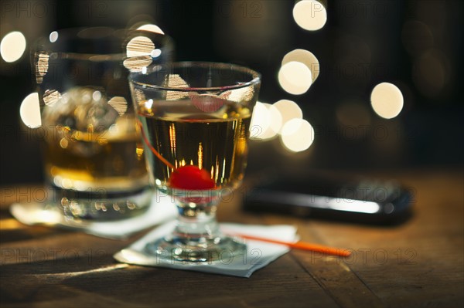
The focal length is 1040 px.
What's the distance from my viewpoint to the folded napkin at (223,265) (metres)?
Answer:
0.598 metres
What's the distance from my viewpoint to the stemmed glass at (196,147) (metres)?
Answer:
0.598 metres
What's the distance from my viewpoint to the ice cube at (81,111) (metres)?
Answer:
0.678 metres
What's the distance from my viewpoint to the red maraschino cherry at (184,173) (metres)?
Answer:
0.599 metres
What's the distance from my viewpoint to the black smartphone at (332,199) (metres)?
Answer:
0.692 metres
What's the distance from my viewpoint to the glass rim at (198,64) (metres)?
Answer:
0.632 metres
